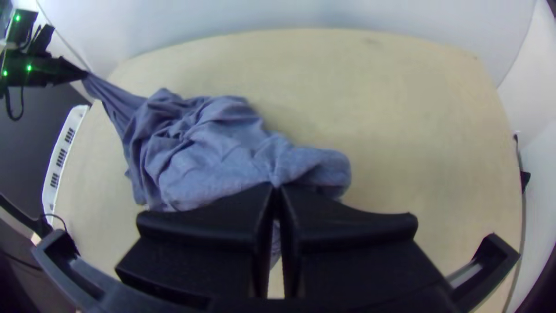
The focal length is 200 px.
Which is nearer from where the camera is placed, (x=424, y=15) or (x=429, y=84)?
(x=429, y=84)

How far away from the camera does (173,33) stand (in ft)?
1.607

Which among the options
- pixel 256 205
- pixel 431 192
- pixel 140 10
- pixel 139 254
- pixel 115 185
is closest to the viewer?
pixel 139 254

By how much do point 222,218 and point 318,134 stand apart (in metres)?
0.228

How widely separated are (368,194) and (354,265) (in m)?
0.204

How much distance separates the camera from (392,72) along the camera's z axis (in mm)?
290

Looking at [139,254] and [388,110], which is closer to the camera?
[139,254]

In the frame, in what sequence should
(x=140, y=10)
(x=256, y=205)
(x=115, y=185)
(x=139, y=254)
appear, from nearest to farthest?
(x=139, y=254) → (x=256, y=205) → (x=115, y=185) → (x=140, y=10)

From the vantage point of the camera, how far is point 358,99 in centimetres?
27.8

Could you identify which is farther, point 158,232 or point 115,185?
point 115,185

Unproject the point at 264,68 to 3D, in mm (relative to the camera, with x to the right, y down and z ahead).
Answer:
(-25, -119, 351)

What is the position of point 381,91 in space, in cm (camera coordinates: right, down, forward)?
(16.0, -6.4, 27.6)

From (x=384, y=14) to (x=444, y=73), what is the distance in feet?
0.633

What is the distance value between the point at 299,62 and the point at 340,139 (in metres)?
0.165

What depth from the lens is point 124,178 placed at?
0.299 meters

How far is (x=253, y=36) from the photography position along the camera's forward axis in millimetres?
415

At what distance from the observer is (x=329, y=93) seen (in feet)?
0.965

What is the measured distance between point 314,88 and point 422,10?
1.142 feet

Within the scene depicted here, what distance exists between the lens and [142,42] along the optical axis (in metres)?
0.518

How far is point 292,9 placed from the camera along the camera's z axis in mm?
397

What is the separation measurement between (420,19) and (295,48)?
0.323 m

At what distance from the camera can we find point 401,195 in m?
0.200

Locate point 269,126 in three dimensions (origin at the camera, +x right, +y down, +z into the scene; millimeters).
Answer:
(-14, -10, 288)
